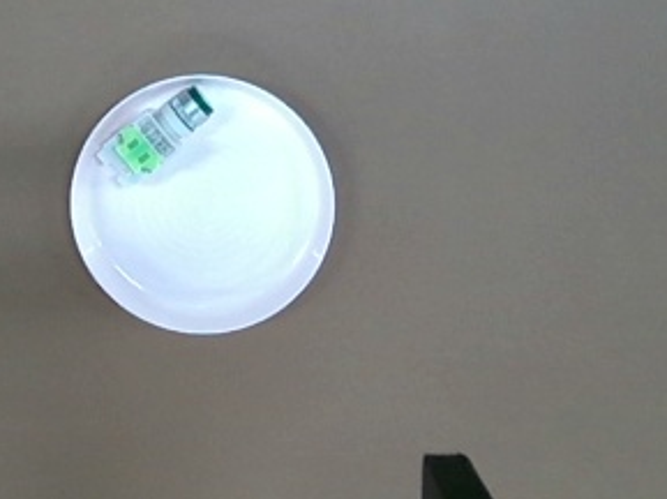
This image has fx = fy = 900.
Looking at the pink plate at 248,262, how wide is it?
Close to 18.6 cm.
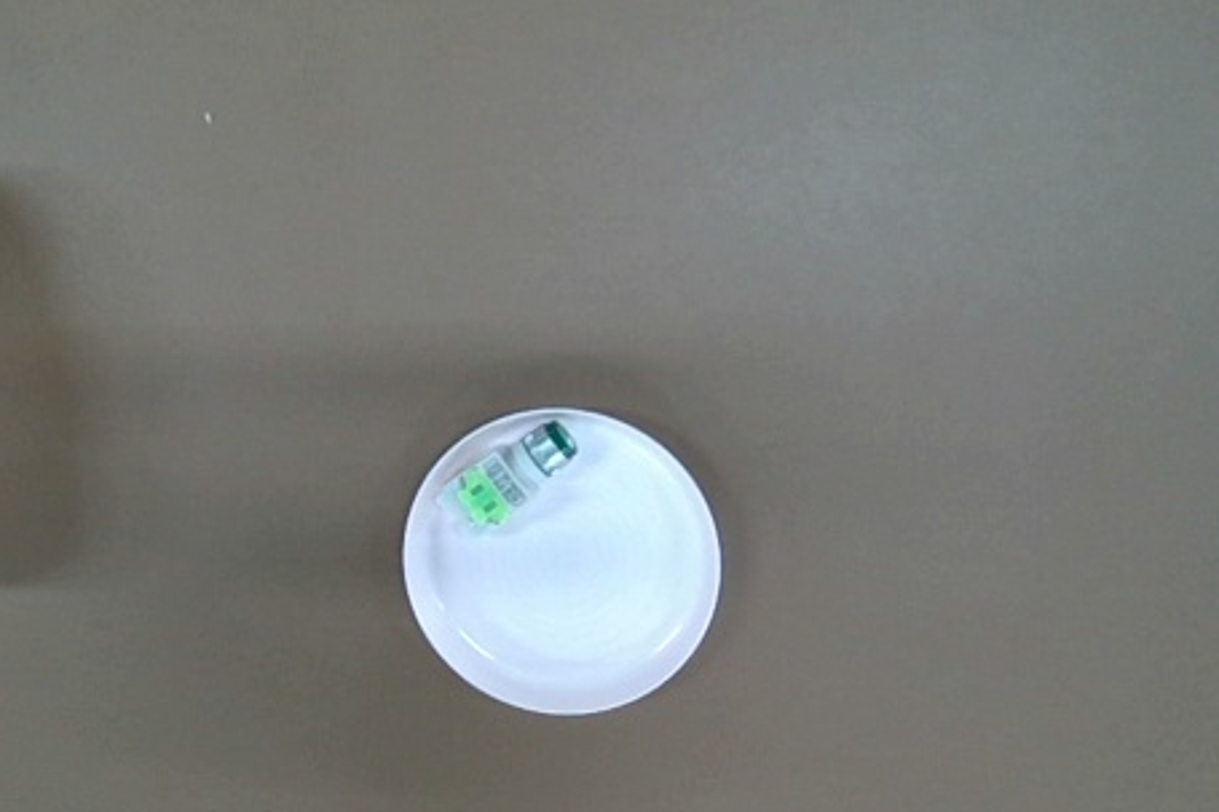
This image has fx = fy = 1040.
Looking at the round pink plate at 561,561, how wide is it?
Close to 18.6 cm.
